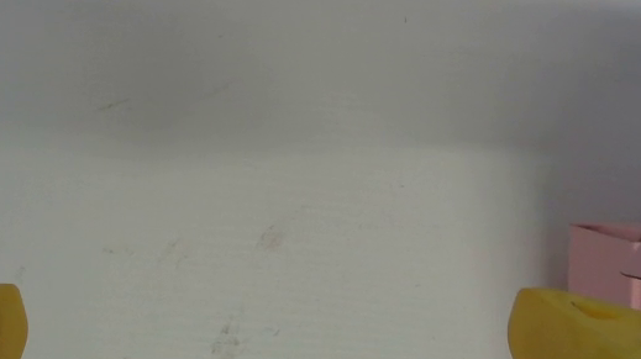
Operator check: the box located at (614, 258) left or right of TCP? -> right
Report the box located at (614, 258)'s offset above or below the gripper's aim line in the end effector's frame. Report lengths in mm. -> down: 68
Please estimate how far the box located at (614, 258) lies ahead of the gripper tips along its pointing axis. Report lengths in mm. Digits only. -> 94
